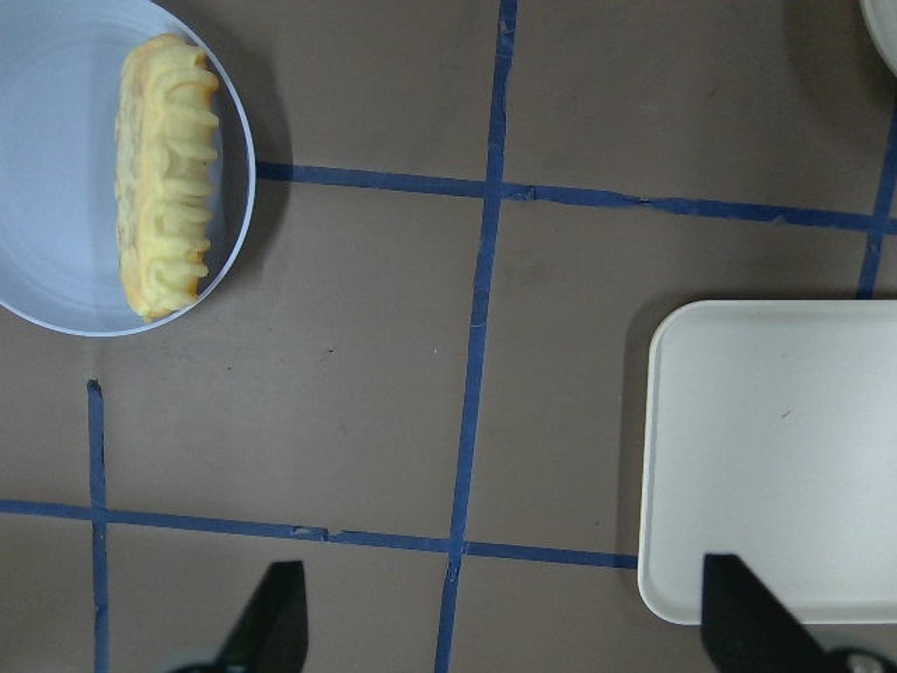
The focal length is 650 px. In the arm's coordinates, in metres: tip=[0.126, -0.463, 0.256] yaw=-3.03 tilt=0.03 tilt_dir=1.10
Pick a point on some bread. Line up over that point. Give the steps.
Bread: pixel (166, 122)
Spot straight below the gripper: (478, 371)
Gap right in the image ≈ -0.159 m
Gap up in the image ≈ 0.145 m
Image right, in the arm's axes = (cos(yaw), sin(yaw)) = (cos(-3.03), sin(-3.03)) = (-0.994, -0.111)
Image up, in the arm's axes = (-sin(yaw), cos(yaw)) = (0.111, -0.994)
Move = gap right × image right + gap up × image up = -0.159 × (-0.994, -0.111) + 0.145 × (0.111, -0.994) = (0.174, -0.126) m
Goal = tip + move = (0.126, -0.463) + (0.174, -0.126) = (0.300, -0.589) m
Length of the move = √(0.174² + (-0.126)²) = 0.215 m
Lined up before moving (within 0.02 m)? 0.215 ≥ 0.02, so no
